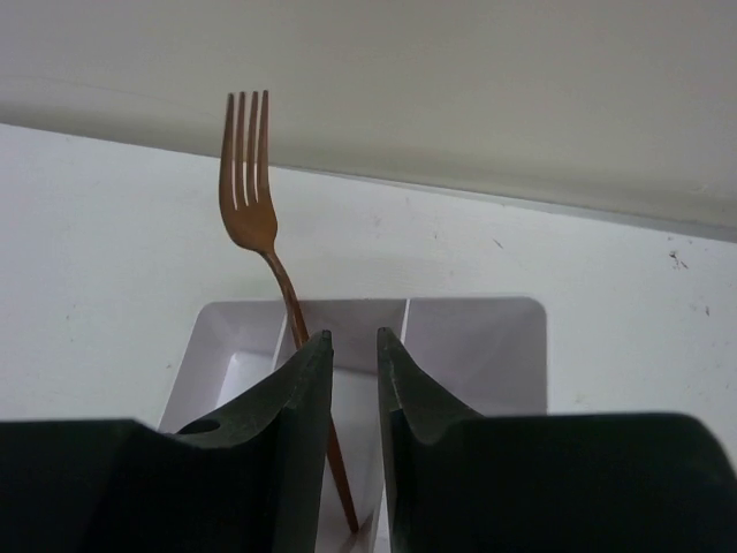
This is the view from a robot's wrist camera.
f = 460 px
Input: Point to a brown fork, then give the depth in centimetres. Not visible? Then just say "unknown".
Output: (248, 196), 18 cm
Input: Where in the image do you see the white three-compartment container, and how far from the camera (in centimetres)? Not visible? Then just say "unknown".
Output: (484, 346), 19 cm
